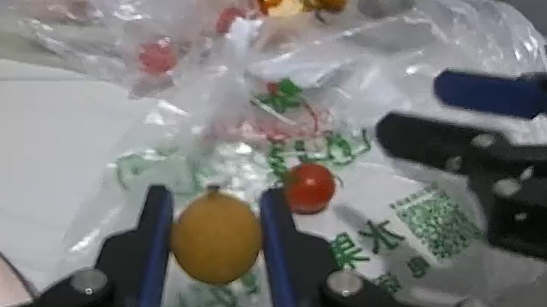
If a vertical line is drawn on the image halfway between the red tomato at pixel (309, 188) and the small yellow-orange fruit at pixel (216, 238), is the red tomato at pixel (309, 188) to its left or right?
right
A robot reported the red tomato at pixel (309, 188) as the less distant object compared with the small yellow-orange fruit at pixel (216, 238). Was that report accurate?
no
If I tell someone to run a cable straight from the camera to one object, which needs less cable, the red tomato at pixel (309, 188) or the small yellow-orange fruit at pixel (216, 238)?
the small yellow-orange fruit
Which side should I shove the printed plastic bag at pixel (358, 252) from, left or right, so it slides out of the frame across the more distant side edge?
right
